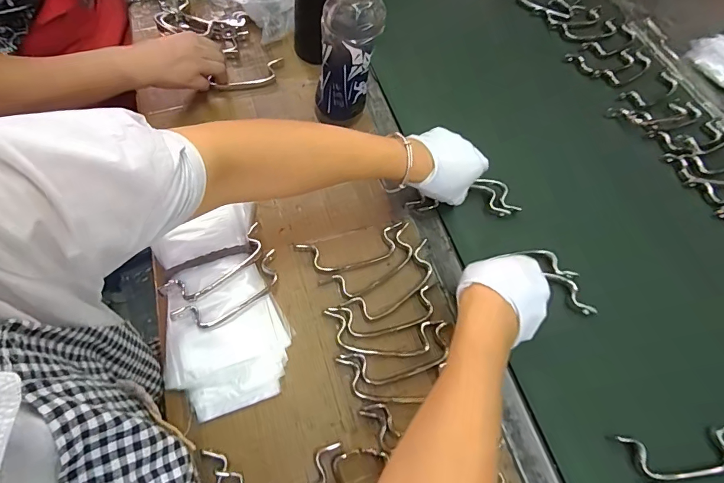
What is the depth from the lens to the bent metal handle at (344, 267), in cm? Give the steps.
Edge pixels: (293, 248), (403, 225)
Real size across the view ≈ 13.4 cm
Apparent size = √((403 − 293)² + (248 − 225)²) = 112 px
Focal length ≈ 410 px
Depth = focal length × real size / apparent size = 410 × 13.4 / 112 = 49.1 cm
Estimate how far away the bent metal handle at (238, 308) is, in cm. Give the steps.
Edge pixels: (171, 320), (275, 252)
Real size across the view ≈ 13.3 cm
Apparent size = √((275 − 171)² + (320 − 252)²) = 124 px
Depth = focal length × real size / apparent size = 410 × 13.3 / 124 = 44.0 cm
